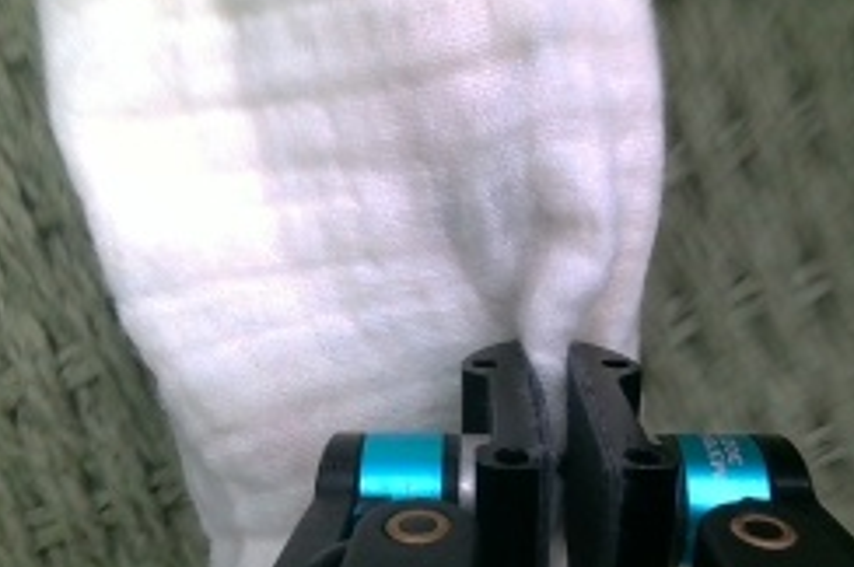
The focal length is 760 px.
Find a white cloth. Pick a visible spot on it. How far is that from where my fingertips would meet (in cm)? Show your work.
Where the fingertips would meet: pixel (533, 421), depth ≈ 11.4 cm
White cloth: pixel (358, 120), depth ≈ 9.0 cm
Ahead = object depth − fingertip depth = 9.0 − 11.4 = -2.4 cm
Right of the fingertips ≈ -2.3 cm
Down from the fingertips ≈ -3.7 cm
Total distance = √(ahead² + right² + down²) = √((-2.4)² + (-2.3)² + (-3.7)²) = 5.0 cm
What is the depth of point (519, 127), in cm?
9.0
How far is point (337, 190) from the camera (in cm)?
9.1
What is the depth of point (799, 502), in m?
0.08
